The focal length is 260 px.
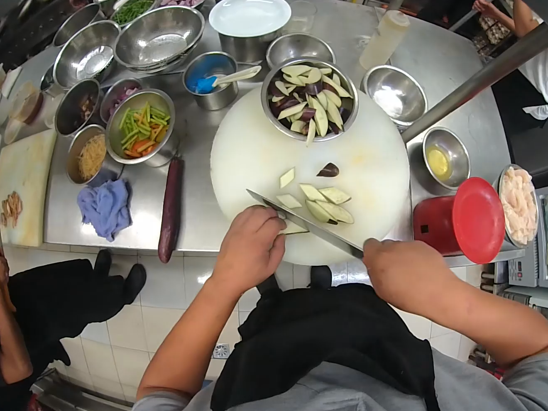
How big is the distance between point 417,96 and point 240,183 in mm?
449

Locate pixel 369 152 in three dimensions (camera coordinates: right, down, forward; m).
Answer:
(0.168, -0.096, 0.429)

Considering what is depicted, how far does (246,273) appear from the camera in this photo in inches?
13.39

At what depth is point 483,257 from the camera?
0.35m

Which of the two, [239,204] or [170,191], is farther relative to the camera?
[170,191]

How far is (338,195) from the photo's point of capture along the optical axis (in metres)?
0.41

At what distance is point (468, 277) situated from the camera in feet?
4.04

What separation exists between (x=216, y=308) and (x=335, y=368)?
0.576ft

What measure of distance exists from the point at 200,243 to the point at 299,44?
1.669 feet

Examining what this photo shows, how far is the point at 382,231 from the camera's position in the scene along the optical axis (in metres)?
0.41

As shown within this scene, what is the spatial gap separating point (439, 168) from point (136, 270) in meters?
1.43

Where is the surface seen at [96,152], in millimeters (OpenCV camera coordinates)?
(-413, -128, 479)

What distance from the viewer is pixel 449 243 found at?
41.5 centimetres

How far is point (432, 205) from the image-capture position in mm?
453

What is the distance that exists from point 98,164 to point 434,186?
2.615 ft

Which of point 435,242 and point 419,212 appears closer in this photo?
point 435,242

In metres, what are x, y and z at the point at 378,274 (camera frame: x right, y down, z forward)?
(0.116, 0.077, 0.261)

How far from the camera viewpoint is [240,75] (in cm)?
44.4

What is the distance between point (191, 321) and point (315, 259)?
0.23m

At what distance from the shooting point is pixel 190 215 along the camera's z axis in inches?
20.54
